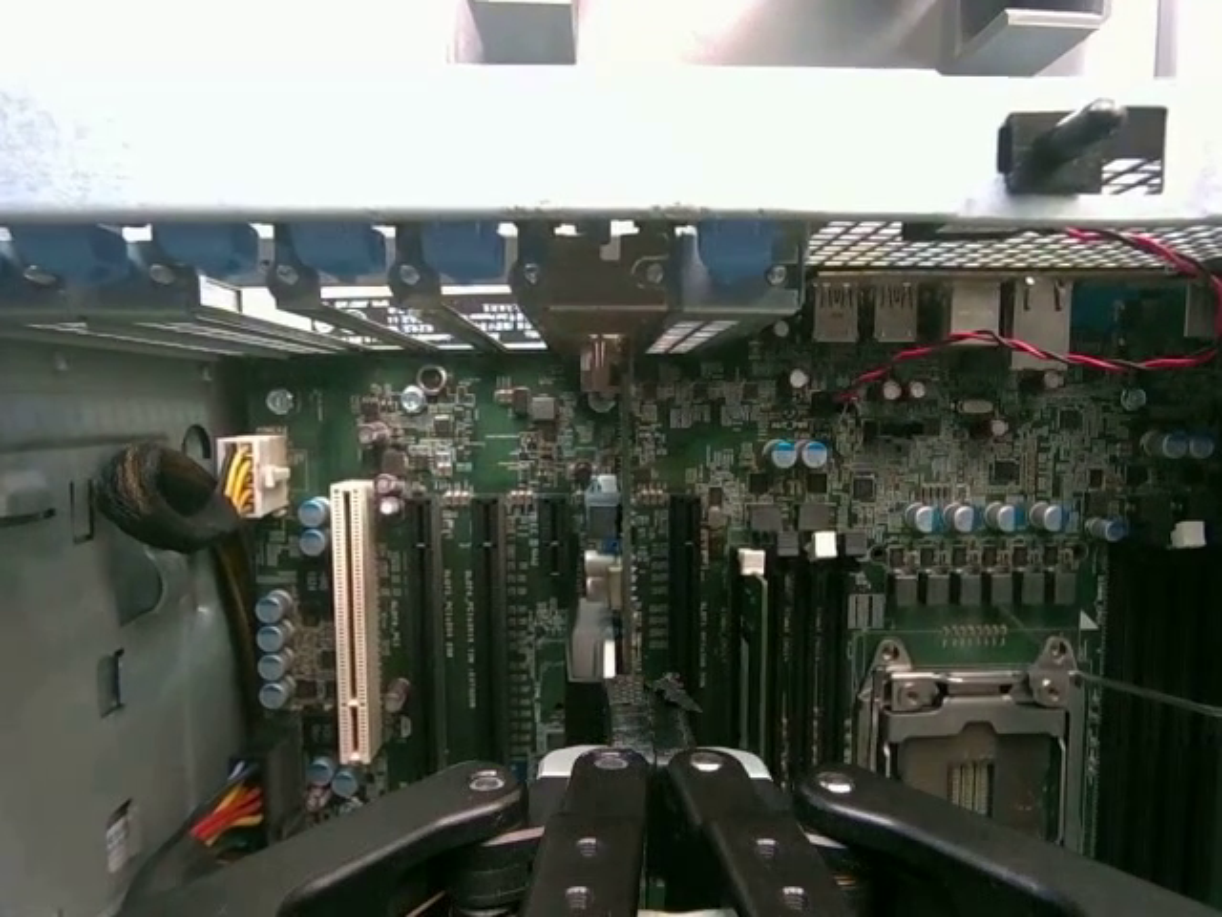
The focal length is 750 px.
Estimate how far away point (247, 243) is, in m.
0.117
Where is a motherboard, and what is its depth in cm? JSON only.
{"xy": [846, 568], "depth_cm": 22.9}
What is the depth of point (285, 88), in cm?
8.2
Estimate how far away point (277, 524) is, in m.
0.236
